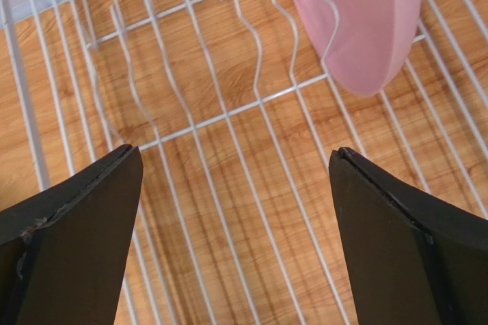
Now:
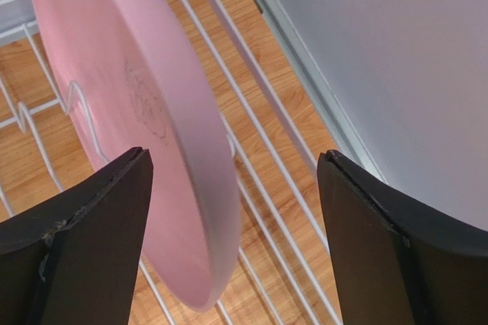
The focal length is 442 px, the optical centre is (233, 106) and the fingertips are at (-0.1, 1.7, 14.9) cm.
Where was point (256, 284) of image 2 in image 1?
[437, 128]
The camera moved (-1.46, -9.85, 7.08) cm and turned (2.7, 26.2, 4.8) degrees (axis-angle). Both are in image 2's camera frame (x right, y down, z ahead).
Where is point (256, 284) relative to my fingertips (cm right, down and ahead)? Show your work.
Match in image 1: (437, 128)
Lens distortion: small
With the camera's turn undone = (437, 128) rotated by (-2.7, -26.2, -4.8) degrees = (224, 139)
Parallax in y = 139 - 284 = -145 px
Pixels from centre = 139 - 106 = 33 px
Depth = (focal length * move down - pixels from centre * move ahead) / parallax = (442 * (-9.85) - 33 * 7.08) / (-145) = (-4353.7 - 233.64) / (-145) = -4587.34 / (-145) = 31.6 cm
Right of the camera = (x - centre x) * depth / focal length = (256 - 233) * 31.6 / 442 = 1.6 cm
Down from the camera = (y - centre y) * depth / focal length = (284 - 106) * 31.6 / 442 = 12.7 cm
From the fingertips = (right, down, depth) - fingertips = (1.6, 12.7, 31.6) - (-0.1, 1.7, 14.9) = (1.7, 11.0, 16.7) cm
Between the fingers? no
